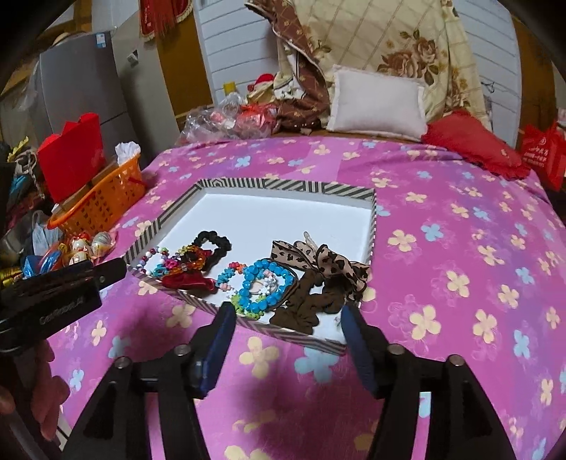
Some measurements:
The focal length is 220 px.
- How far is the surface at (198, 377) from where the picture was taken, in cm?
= 6.4
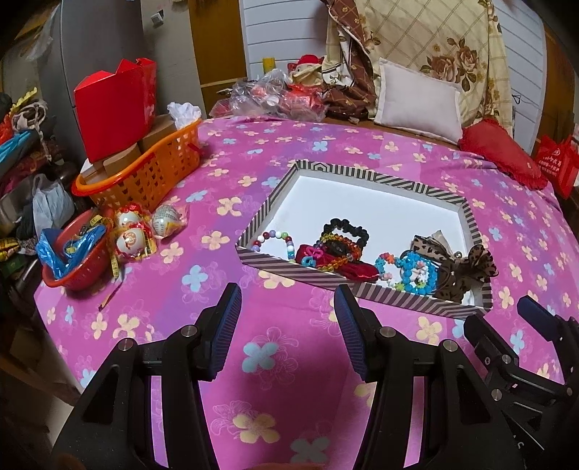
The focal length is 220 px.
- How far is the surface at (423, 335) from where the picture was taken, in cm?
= 19.6
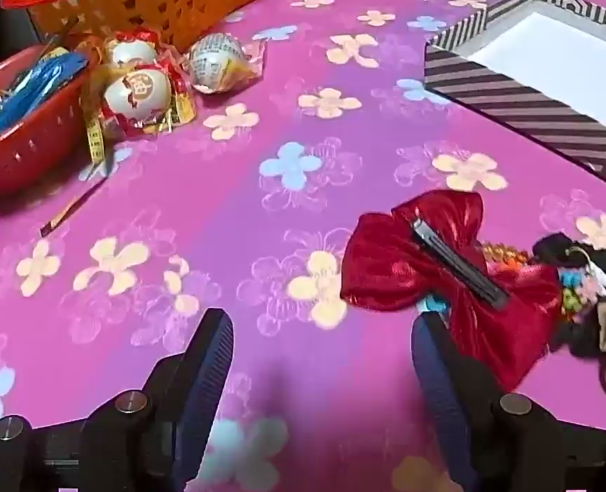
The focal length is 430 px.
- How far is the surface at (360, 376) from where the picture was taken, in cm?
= 17.7
